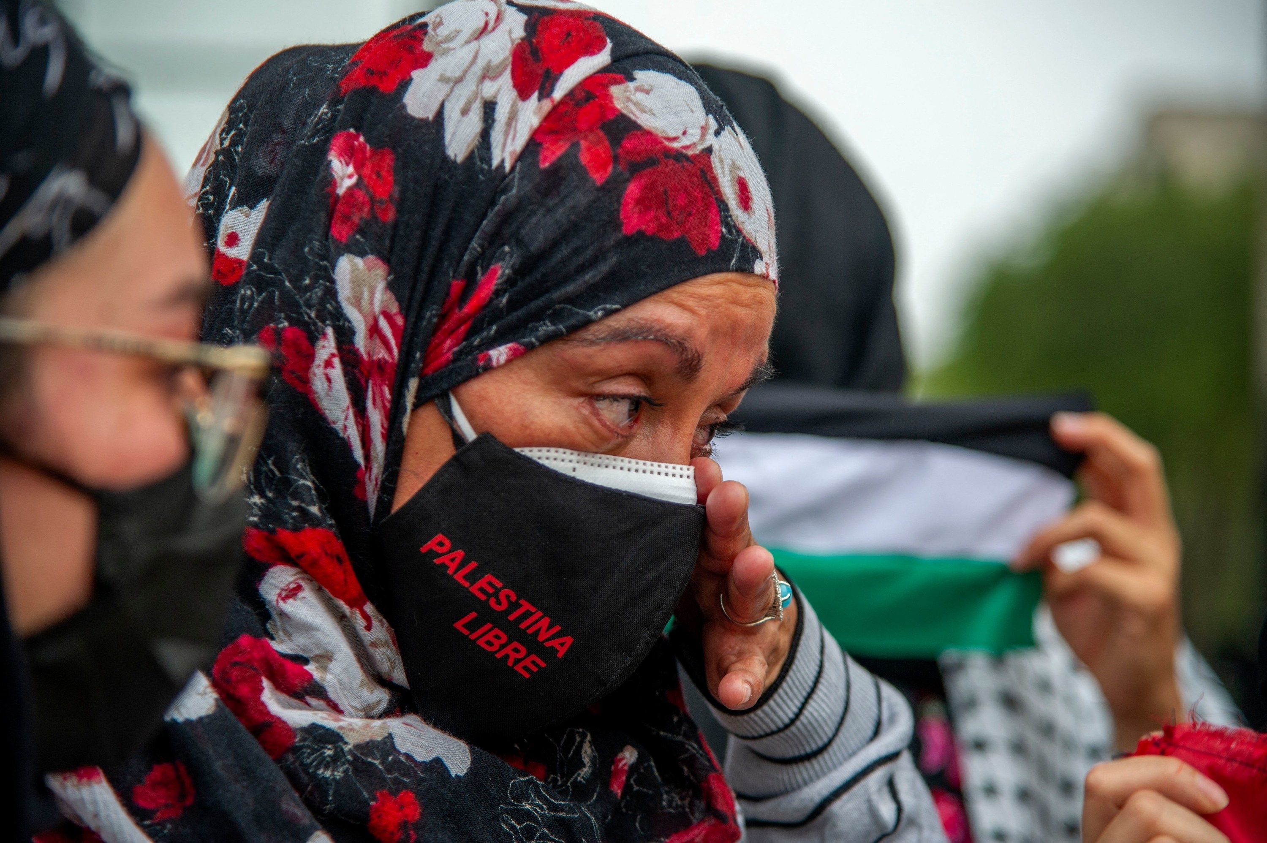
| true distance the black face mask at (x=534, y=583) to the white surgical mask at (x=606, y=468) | 48 mm. |
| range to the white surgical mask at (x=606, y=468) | 510 mm. |
